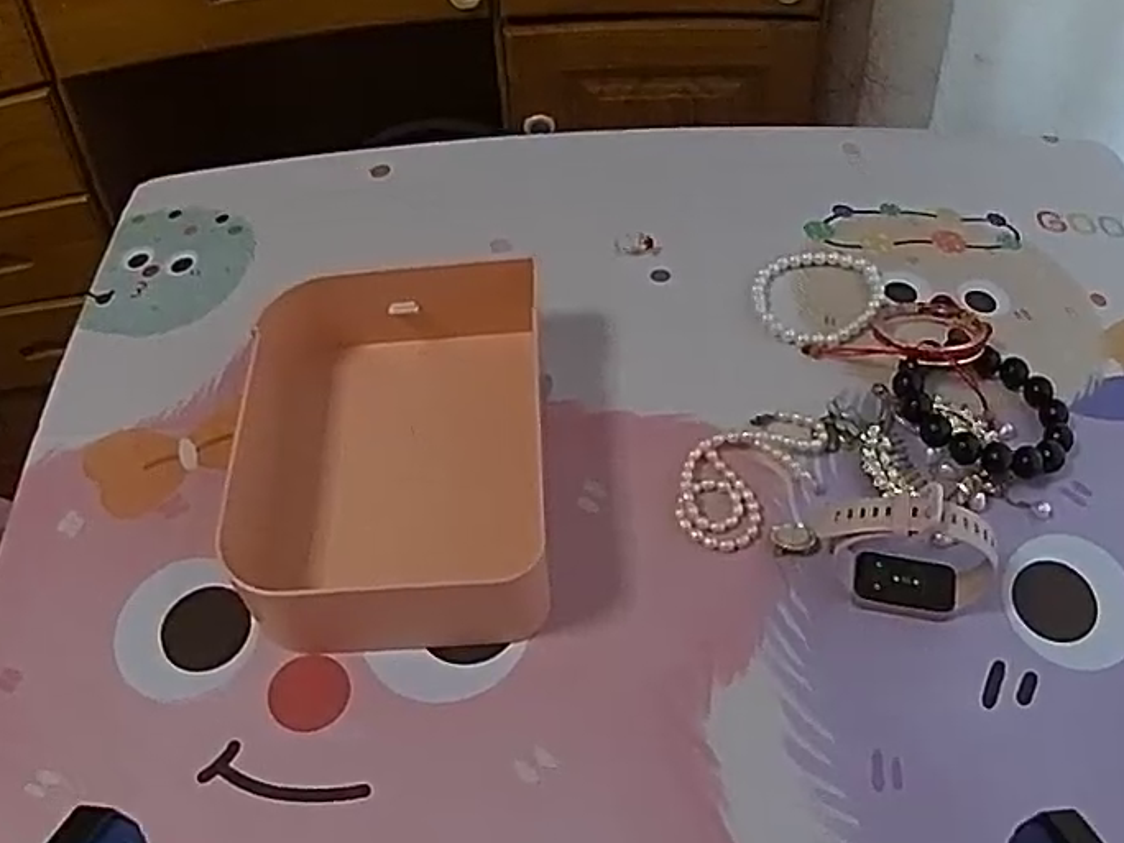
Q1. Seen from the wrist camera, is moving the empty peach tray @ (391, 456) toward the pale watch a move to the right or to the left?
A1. right

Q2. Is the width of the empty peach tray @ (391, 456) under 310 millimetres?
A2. yes

